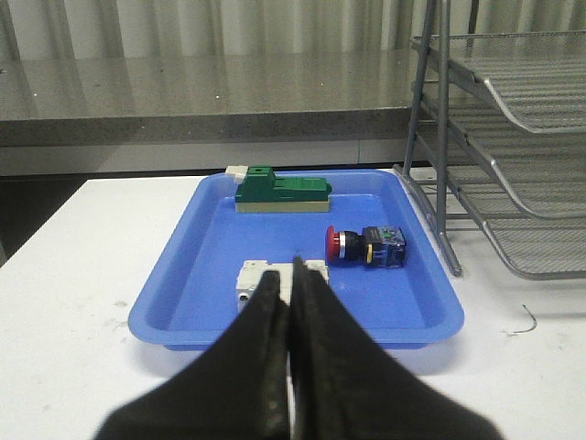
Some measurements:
The white block at (250, 277) lies at a distance from the green block at (279, 192) of about 8 in.
The camera's distance to the spot at (119, 16) is greater than its distance to the green block at (279, 192) by 25 in.
In terms of distance to the camera, between the blue tray at (175, 285) and the spot at (72, 129) the larger belongs to the spot at (72, 129).
Along the camera's viewing axis, the white block at (250, 277) is 15 in out.
Of the spot at (505, 89) and the spot at (12, 212), nearest the camera position is the spot at (505, 89).
The distance between the camera and the spot at (122, 259) comes out to 19 in.
In this image, the depth of the spot at (113, 202) is roughly 24 in.
